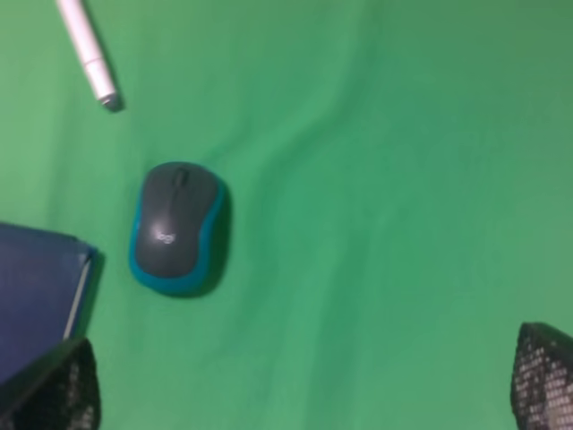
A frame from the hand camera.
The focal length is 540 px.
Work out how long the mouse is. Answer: ~9.6cm
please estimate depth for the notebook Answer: ~38.7cm
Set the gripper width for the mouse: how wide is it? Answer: ~5.5cm
